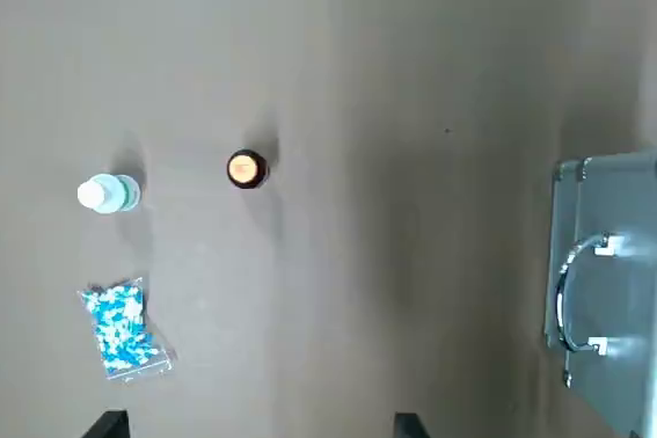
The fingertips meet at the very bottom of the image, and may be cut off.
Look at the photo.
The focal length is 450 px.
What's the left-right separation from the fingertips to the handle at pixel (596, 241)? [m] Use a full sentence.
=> Compared with the fingertips, the handle at pixel (596, 241) sits off to the side by 0.287 metres to the right.
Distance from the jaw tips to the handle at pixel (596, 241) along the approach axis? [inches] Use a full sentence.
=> The approach-axis offset between the TCP and the handle at pixel (596, 241) is 10.5 inches.
